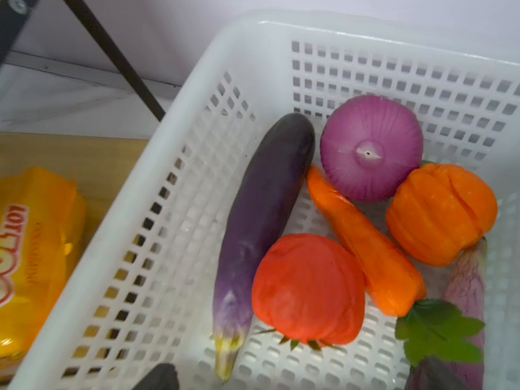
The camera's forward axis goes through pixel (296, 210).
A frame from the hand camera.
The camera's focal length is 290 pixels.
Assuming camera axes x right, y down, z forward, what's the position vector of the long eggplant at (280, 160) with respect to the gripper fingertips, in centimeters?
(-1.0, -8.5, 13.8)
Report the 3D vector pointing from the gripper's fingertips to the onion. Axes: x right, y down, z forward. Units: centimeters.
(5.3, -9.3, 10.4)
